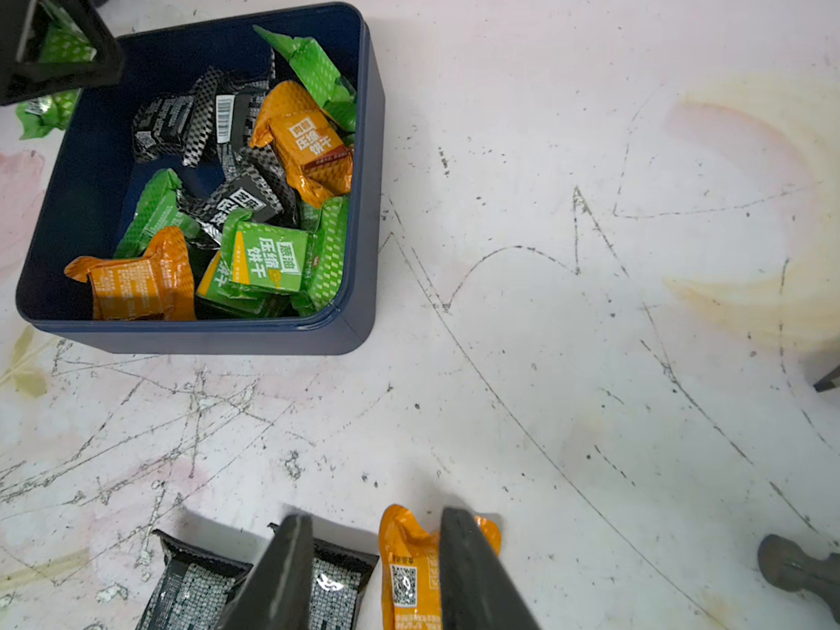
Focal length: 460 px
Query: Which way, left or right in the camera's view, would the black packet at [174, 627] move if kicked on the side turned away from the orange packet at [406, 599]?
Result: Right
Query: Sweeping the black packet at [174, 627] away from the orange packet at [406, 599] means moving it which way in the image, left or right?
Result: Left
